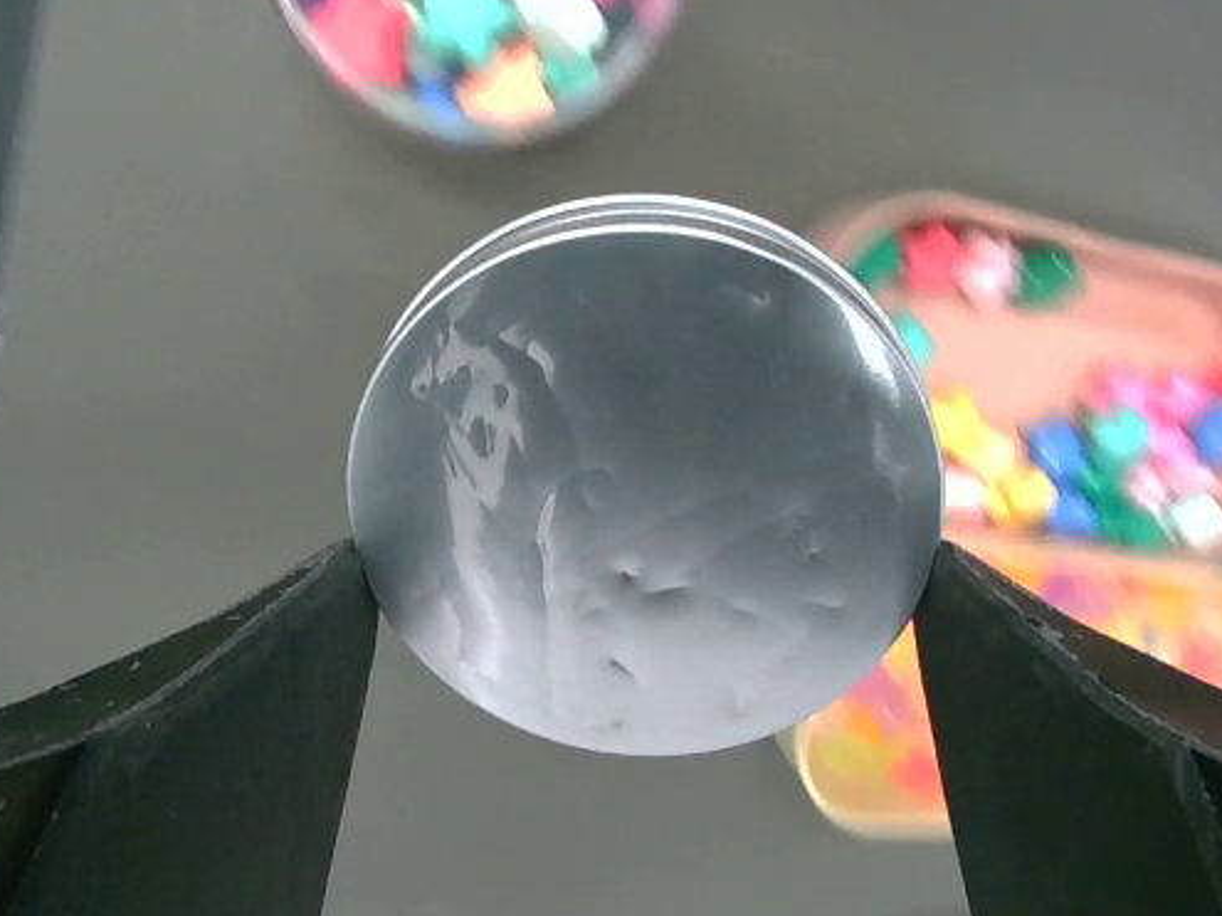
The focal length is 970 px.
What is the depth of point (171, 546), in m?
0.281
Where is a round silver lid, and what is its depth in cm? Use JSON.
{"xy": [650, 477], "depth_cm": 12.6}
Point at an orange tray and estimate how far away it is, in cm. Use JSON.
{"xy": [1154, 304], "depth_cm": 34.2}
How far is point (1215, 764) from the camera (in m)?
0.076
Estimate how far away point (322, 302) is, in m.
0.277
